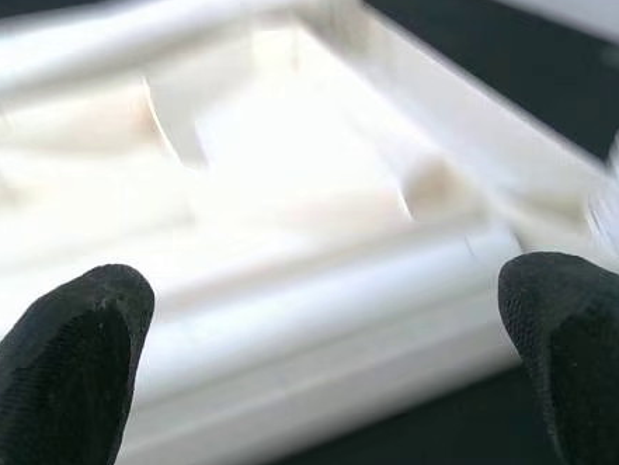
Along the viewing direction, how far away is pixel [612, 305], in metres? 0.075 m
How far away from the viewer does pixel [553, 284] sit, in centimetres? 8.8 cm
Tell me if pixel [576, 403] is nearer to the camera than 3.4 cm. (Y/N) N
